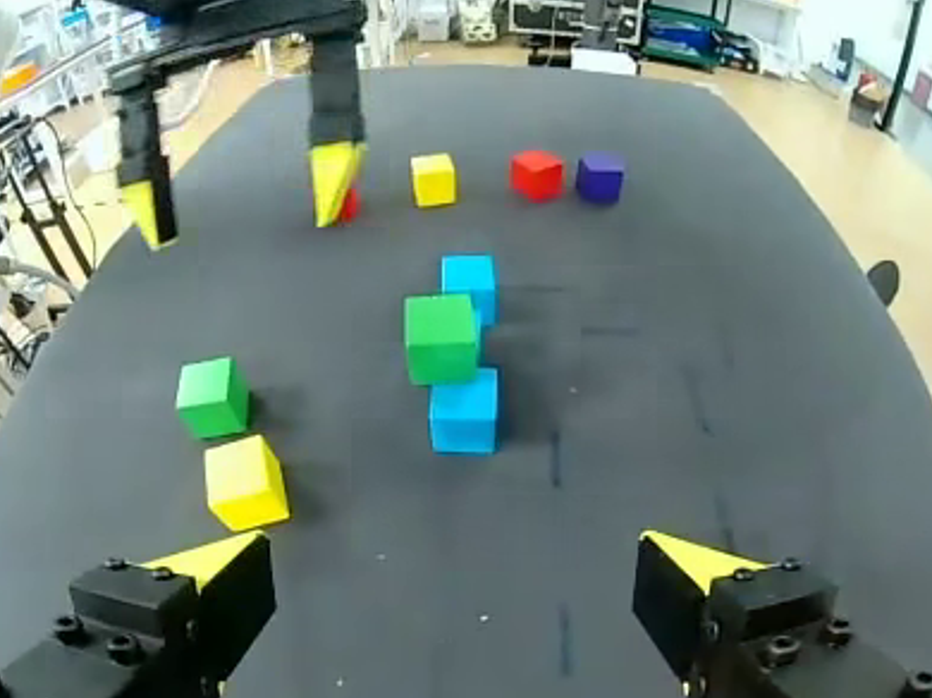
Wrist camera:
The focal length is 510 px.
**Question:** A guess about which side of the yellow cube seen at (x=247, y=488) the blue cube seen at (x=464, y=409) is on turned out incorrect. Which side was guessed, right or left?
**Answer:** left

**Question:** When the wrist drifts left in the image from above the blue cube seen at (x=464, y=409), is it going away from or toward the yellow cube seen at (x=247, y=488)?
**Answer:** toward

